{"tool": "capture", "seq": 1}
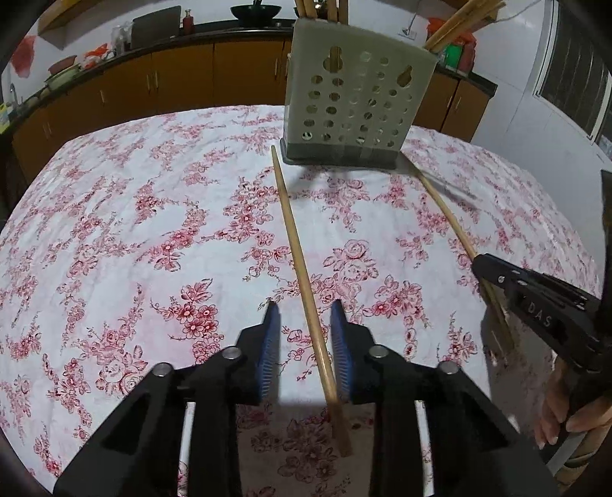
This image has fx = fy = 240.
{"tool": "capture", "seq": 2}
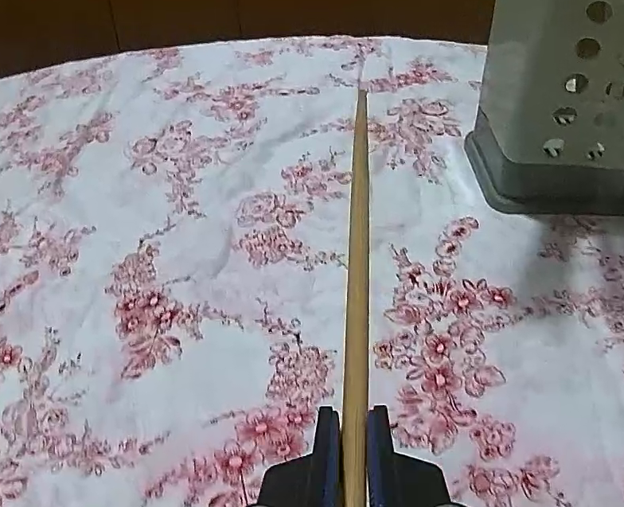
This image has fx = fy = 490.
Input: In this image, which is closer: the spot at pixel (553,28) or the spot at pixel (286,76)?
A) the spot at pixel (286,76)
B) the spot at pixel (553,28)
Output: B)
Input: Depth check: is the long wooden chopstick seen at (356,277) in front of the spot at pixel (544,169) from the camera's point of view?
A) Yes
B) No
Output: A)
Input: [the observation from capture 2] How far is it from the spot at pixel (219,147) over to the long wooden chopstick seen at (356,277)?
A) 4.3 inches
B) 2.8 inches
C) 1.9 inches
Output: A)
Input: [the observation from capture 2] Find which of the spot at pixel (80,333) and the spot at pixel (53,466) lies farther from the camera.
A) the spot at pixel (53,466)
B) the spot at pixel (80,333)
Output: B)
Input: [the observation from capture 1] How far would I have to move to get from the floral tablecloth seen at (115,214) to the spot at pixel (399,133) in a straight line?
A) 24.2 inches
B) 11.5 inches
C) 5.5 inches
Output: B)
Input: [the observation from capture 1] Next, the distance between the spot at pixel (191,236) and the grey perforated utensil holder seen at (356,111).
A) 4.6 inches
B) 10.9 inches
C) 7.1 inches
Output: C)
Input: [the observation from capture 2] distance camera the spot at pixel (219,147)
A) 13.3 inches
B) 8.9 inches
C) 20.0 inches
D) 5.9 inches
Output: B)
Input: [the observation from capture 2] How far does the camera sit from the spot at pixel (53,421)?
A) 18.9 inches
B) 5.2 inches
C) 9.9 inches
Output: B)
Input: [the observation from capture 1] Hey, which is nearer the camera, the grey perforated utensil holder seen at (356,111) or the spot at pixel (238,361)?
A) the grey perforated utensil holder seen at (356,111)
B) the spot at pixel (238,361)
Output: B)
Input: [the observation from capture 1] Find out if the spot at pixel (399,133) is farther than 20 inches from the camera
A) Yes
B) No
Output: B)
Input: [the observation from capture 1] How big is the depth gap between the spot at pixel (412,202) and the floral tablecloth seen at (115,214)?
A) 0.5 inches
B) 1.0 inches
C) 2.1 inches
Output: C)
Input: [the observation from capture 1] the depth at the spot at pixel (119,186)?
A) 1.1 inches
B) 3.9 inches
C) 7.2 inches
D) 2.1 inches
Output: C)
